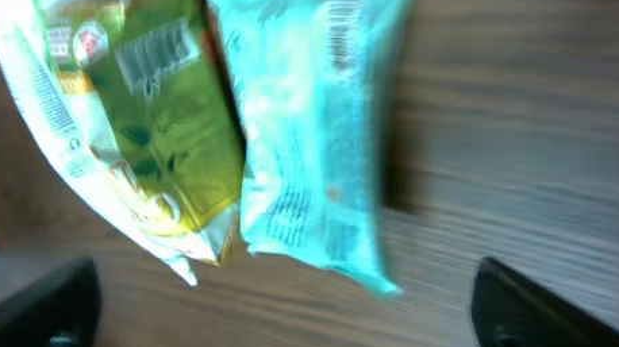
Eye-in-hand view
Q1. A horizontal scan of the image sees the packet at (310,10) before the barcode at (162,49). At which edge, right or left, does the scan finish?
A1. left

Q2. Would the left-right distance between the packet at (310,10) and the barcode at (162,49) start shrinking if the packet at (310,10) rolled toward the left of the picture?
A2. yes

